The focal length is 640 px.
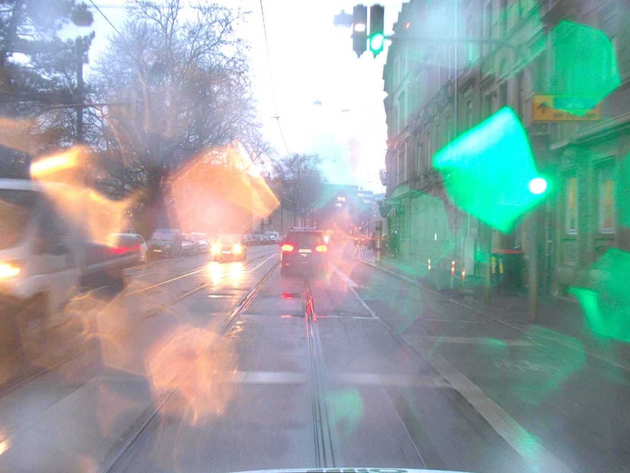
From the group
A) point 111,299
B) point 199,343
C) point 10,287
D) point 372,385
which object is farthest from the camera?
point 111,299

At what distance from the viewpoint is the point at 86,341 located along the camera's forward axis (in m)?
8.83

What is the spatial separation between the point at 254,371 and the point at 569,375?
147 inches

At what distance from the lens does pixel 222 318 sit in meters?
11.7

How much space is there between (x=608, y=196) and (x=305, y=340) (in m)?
9.14

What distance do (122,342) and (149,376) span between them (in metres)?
2.33

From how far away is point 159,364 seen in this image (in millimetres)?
7532

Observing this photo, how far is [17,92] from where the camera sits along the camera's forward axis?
110ft

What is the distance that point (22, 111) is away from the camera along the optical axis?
35365 millimetres

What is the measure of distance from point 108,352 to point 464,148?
25.5ft

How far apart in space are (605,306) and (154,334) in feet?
32.5

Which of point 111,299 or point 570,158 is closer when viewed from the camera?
point 111,299

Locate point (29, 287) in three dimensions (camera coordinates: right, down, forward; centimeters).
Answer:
(-341, 58, 765)

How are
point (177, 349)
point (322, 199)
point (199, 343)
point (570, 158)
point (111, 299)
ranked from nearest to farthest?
point (177, 349)
point (199, 343)
point (111, 299)
point (570, 158)
point (322, 199)

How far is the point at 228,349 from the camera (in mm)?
8579

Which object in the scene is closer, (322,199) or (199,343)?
(199,343)

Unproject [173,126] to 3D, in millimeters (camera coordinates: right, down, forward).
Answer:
(-7908, -5818, 35500)

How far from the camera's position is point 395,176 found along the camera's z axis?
156 feet

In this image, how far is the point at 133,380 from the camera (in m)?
6.72

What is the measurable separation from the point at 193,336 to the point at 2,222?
3101mm

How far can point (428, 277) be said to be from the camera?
18.3 m

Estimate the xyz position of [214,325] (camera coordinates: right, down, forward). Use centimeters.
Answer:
(-168, 142, 1070)

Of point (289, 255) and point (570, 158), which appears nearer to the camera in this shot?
point (570, 158)
